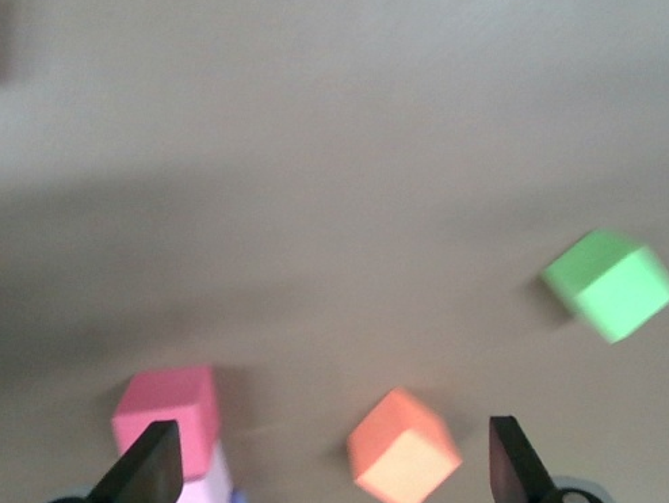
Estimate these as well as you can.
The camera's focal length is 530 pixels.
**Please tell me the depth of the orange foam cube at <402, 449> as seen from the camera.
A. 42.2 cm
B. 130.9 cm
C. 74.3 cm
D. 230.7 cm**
A.

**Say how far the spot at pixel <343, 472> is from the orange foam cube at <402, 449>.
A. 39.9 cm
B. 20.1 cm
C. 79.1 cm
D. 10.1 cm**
D.

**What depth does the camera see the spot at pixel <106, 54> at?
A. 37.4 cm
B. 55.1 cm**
A.

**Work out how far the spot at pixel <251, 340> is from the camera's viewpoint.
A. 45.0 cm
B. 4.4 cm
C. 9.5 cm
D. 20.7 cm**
A.

